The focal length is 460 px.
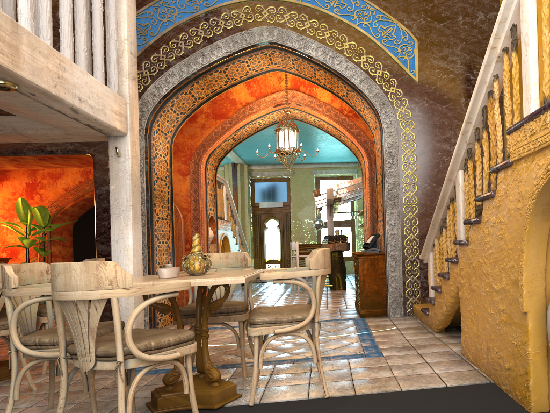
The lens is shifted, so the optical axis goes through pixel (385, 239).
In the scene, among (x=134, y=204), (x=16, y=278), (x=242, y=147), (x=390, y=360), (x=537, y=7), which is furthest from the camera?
(x=242, y=147)

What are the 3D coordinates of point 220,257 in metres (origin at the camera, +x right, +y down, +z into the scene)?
(-1.75, 0.20, 4.87)

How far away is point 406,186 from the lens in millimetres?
7405

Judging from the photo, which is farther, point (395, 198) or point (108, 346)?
point (395, 198)

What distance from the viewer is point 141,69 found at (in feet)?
22.7

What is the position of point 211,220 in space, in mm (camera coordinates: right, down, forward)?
(-4149, -443, 10925)

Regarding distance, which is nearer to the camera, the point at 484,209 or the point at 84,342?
the point at 84,342

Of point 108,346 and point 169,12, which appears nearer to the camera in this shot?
point 108,346

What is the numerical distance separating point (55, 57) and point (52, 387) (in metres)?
2.59

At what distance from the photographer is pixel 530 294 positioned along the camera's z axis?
3118mm

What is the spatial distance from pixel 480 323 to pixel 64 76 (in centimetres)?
408

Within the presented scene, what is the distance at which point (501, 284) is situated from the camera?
11.7ft

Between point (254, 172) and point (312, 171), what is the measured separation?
2.24 m

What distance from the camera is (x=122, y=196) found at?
4873 mm

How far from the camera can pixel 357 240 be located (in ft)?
60.3

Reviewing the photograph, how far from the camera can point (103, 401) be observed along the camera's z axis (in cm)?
377

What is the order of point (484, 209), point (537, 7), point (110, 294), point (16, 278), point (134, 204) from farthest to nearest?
point (537, 7)
point (134, 204)
point (484, 209)
point (16, 278)
point (110, 294)

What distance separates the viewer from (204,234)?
10024mm

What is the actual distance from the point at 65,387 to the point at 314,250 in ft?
6.73

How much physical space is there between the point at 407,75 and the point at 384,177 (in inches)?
67.8

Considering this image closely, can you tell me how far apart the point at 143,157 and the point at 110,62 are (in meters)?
2.39

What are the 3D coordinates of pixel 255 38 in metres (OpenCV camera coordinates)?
(-2.04, -3.08, 7.03)

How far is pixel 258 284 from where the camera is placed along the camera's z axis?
1507 centimetres
